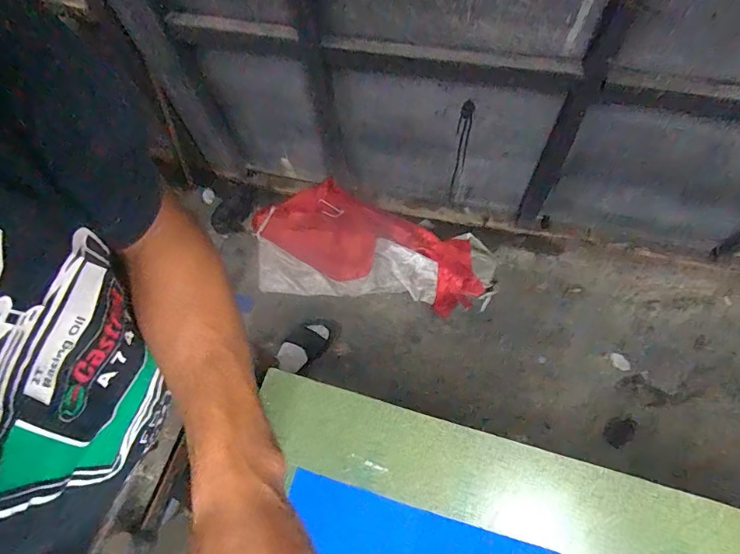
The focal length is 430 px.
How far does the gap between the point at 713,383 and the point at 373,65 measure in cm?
133.3

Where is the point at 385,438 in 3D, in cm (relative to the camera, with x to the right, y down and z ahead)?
(1.9, 18.9, 50.3)

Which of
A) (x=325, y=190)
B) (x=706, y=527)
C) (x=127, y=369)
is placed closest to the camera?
(x=127, y=369)

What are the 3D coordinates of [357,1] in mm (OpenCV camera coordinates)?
(-26, -591, 943)

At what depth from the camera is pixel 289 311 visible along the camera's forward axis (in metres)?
1.42

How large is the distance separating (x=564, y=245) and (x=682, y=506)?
110.9 centimetres

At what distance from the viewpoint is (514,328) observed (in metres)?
1.38

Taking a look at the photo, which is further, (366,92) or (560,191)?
(560,191)

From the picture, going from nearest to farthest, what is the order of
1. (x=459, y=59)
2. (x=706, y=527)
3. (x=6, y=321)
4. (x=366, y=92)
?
(x=6, y=321) < (x=706, y=527) < (x=459, y=59) < (x=366, y=92)

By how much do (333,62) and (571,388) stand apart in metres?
1.12

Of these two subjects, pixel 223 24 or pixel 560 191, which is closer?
pixel 223 24

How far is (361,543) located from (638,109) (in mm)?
1106

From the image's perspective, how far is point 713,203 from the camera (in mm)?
1283

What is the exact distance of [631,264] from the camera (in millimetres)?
1388

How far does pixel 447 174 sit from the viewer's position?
54.37 inches

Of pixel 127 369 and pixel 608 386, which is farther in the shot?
pixel 608 386

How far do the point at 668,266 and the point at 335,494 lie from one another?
1365 millimetres

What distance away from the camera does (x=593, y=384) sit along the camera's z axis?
128.2cm

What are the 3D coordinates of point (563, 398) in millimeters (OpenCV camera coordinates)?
(565, 354, 1263)

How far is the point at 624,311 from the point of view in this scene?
138.0 cm

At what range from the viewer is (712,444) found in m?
1.22

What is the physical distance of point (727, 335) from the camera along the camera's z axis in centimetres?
134.2

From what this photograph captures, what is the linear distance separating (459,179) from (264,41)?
67.8cm
